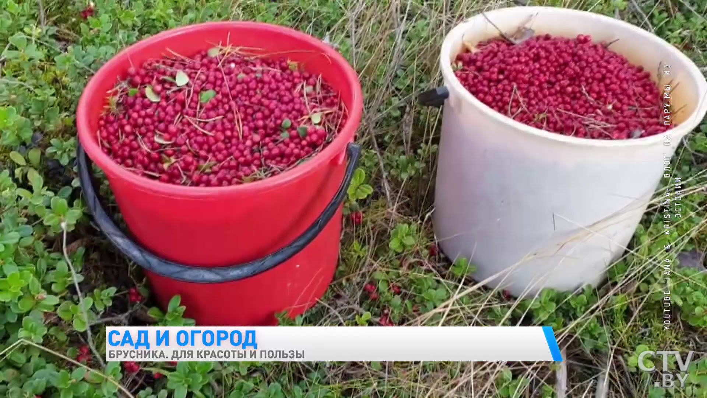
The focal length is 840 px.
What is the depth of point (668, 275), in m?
0.960
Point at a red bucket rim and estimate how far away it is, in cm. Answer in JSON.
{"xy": [206, 191], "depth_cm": 74.1}
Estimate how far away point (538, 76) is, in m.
0.932
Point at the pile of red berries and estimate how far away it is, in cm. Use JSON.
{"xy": [217, 119], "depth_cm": 84.4}
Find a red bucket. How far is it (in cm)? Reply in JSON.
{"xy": [229, 222], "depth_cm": 78.5}
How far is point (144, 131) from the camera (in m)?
0.835
